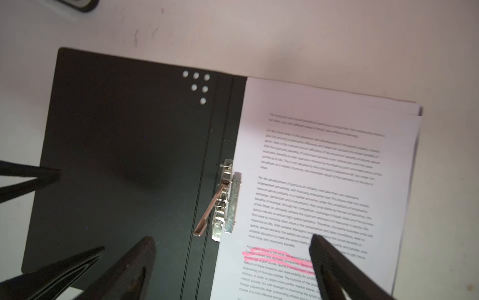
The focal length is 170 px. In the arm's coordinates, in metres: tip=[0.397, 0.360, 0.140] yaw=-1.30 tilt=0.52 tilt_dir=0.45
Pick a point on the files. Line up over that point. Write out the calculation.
Files: at (323, 169)
Spot straight below the gripper: (238, 195)
Offset right in the image ≈ 0.109 m
Offset up in the image ≈ 0.032 m
Image right, in the arm's axes = (cos(yaw), sin(yaw)) = (cos(-1.30), sin(-1.30)) = (0.267, -0.964)
Image up, in the arm's axes = (-sin(yaw), cos(yaw)) = (0.964, 0.267)
Move = offset right × image right + offset up × image up = 0.109 × (0.267, -0.964) + 0.032 × (0.964, 0.267) = (0.060, -0.097) m
Goal = tip + move = (0.397, 0.360) + (0.060, -0.097) = (0.457, 0.263) m
Length of the move = √(0.060² + (-0.097)²) = 0.114 m
Lined up before the move (within 0.02 m)? 0.114 ≥ 0.02, so no
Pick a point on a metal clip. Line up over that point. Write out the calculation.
Metal clip: at (225, 202)
Spot straight below the gripper: (238, 195)
Offset right in the image ≈ -0.018 m
Offset up in the image ≈ -0.009 m
Image right, in the arm's axes = (cos(yaw), sin(yaw)) = (cos(-1.30), sin(-1.30)) = (0.267, -0.964)
Image up, in the arm's axes = (-sin(yaw), cos(yaw)) = (0.964, 0.267)
Move = offset right × image right + offset up × image up = -0.018 × (0.267, -0.964) + (-0.009) × (0.964, 0.267) = (-0.013, 0.015) m
Goal = tip + move = (0.397, 0.360) + (-0.013, 0.015) = (0.384, 0.375) m
Length of the move = √((-0.013)² + 0.015²) = 0.01985 m
Lined up before the move (within 0.02 m)? 0.01985 < 0.02, so yes
